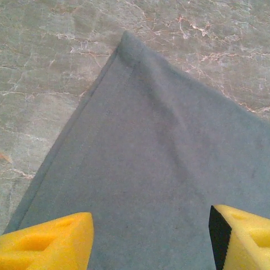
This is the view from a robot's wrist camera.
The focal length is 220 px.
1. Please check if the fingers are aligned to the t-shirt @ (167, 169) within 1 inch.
No
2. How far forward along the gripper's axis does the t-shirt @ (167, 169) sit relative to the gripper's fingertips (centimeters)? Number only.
11.3
